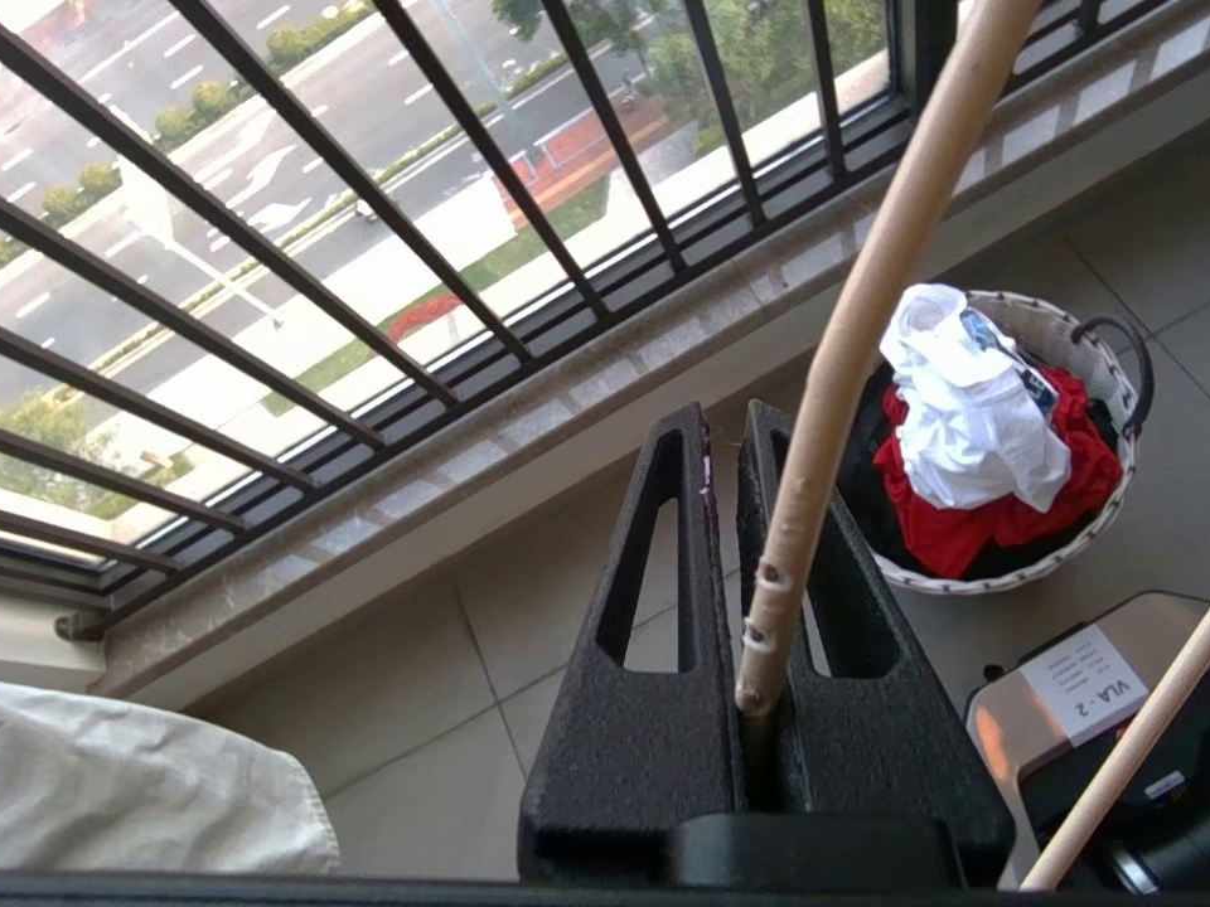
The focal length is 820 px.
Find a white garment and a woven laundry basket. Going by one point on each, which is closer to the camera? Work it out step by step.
White garment: at (982, 449), depth: about 84.7 cm
Woven laundry basket: at (1060, 342), depth: about 99.0 cm
Compare the depths: 84.7 < 99.0
Closer to the camera: white garment
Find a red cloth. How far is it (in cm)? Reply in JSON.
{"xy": [943, 533], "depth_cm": 97.5}
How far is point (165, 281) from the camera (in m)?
0.871
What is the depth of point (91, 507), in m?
1.165
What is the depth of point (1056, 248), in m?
1.339
